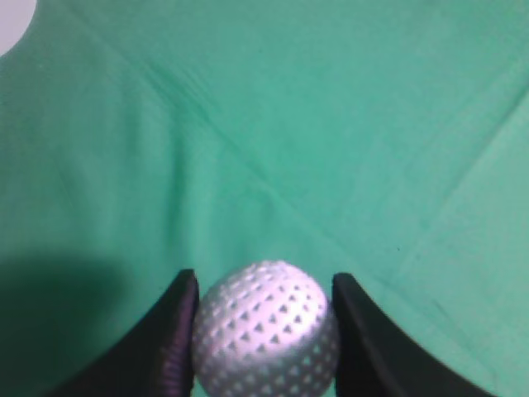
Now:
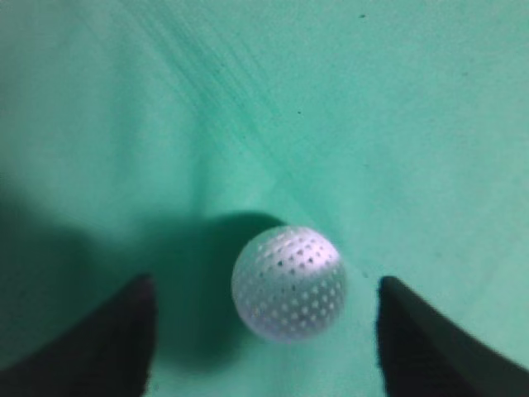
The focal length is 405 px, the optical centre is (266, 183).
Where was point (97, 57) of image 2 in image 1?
[108, 85]
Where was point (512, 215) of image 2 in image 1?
[357, 141]
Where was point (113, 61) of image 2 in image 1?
[118, 86]
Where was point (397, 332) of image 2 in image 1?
on the gripper
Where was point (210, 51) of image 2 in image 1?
[176, 74]
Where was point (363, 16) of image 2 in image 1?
[261, 45]
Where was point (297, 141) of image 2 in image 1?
[232, 117]
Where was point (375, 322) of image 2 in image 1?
on the gripper
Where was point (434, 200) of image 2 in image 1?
[313, 140]
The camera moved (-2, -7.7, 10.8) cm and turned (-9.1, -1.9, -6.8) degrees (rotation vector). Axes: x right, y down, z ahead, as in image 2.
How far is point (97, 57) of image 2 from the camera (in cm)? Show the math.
Same point in image 1: (108, 85)
Lens distortion: small
With the camera's turn undone = (108, 85) rotated by (9.1, 1.9, 6.8) degrees = (132, -3)
Parallax in y = -3 − 57 = -60 px
Pixels from centre = -3 − 183 = -186 px
Depth = (focal length × move down − pixels from centre × move ahead) / parallax = (405 × (-7.7) − (-186) × 10.8) / (-60) = (-3118.5 − (-2008.8)) / (-60) = -1109.7 / (-60) = 18.5 cm
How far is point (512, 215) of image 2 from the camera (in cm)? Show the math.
Same point in image 1: (357, 141)
Lens distortion: small
With the camera's turn undone = (357, 141) rotated by (9.1, 1.9, 6.8) degrees = (382, 86)
Parallax in x = 382 − 512 = -130 px
Pixels from centre = 382 − 266 = 116 px
Depth = (focal length × move right − pixels from centre × move ahead) / parallax = (405 × (-2) − 116 × 10.8) / (-130) = (-810 − 1252.8) / (-130) = -2062.8 / (-130) = 15.9 cm
